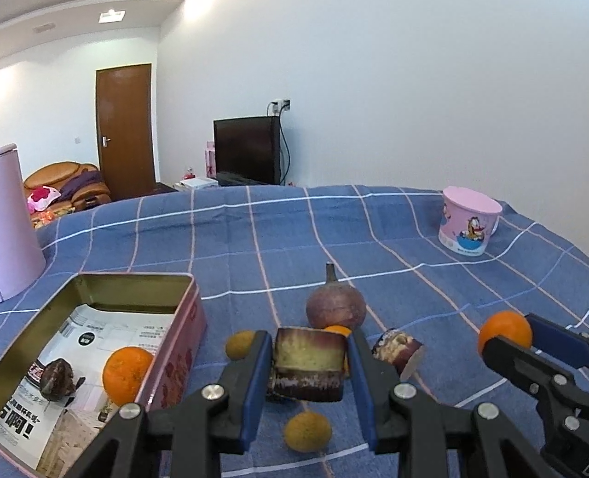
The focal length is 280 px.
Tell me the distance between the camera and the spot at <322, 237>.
About 41.0 cm

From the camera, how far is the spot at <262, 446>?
About 13.3 cm

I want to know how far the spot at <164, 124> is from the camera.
About 341.9 cm

